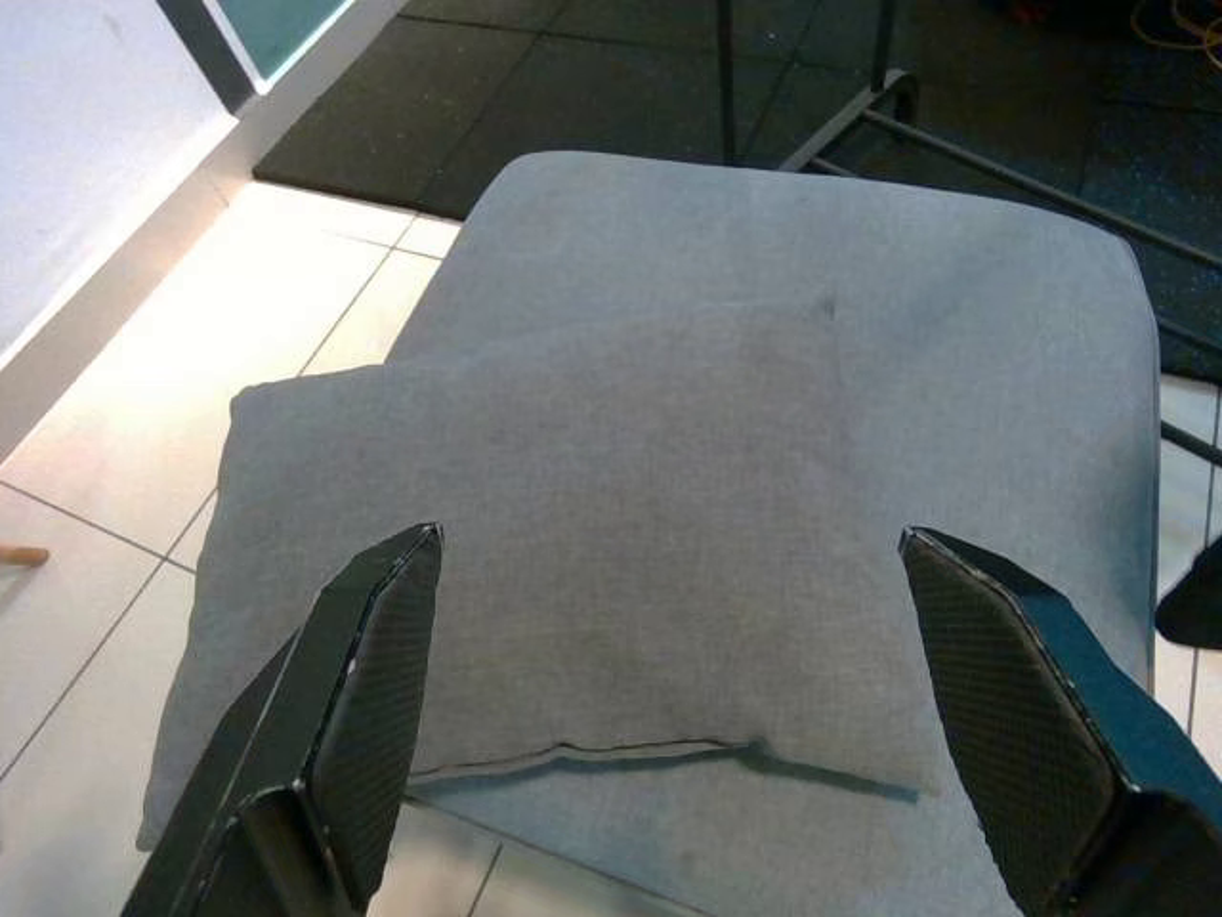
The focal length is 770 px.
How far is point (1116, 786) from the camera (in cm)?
6.7
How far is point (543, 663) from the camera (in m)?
0.328
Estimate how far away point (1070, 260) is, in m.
0.524
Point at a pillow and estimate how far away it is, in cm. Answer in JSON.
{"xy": [659, 591], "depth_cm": 32.5}
